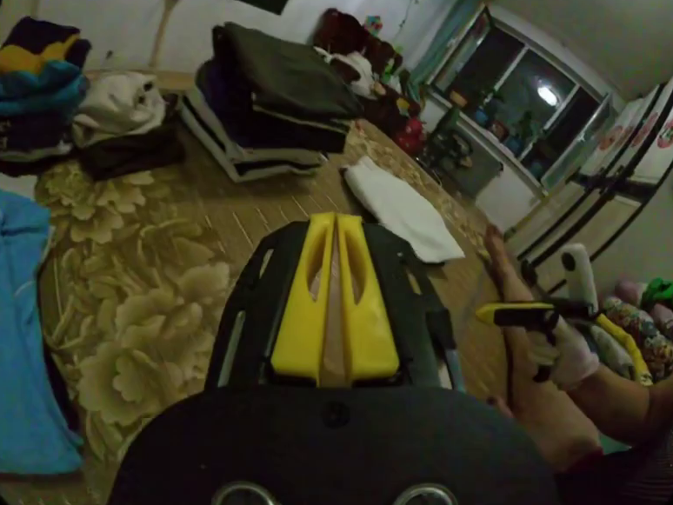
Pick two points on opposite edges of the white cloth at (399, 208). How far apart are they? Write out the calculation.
True span ≈ 43.7 cm
Opposite edges: (352, 166), (455, 258)
Span in the image = √((455 − 352)² + (258 − 166)²) = 138 px
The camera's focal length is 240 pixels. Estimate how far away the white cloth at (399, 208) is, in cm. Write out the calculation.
Depth = focal length × true span / span in the image = 240 × 43.7 / 138 = 76.0 cm
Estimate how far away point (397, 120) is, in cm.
292.0
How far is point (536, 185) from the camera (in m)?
2.821
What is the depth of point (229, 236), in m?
0.435
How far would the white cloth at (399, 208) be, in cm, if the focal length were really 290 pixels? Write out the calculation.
Depth = focal length × true span / span in the image = 290 × 43.7 / 138 = 91.8 cm
